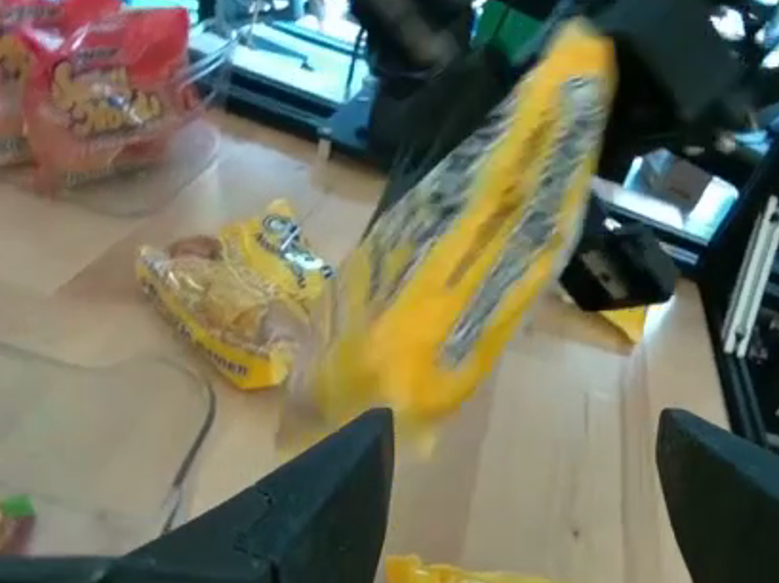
Q: Does a leftward nudge carry the red Maruchan packet at column 111, row 101 toward the centre or away from the centre of the image? Format: JSON
A: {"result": "away from the centre"}
Q: Scanning the photo from left to right, which object comes up first: the crinkly yellow Maruchan ramen packet at column 446, row 273 or the red Maruchan packet at column 111, row 101? Format: JSON
A: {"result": "the red Maruchan packet"}
Q: If the picture were mirrored top-to-bottom, would the red Maruchan packet at column 111, row 101 then sit nearer the bottom edge than the crinkly yellow Maruchan ramen packet at column 446, row 273? Format: JSON
A: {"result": "yes"}
